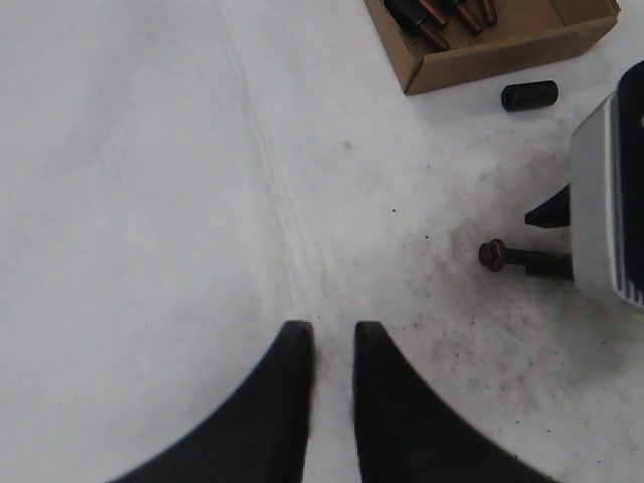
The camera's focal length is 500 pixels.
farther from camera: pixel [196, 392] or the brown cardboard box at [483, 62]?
the brown cardboard box at [483, 62]
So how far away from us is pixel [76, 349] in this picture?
27.1 cm
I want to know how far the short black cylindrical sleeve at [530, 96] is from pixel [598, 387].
19.3 cm
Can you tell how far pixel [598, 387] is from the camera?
29.4 cm
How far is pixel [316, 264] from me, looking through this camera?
30.2 cm
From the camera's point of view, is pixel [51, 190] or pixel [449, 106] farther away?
pixel [449, 106]
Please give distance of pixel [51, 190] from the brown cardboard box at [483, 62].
29.1 cm
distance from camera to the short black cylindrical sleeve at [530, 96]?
34.7 cm
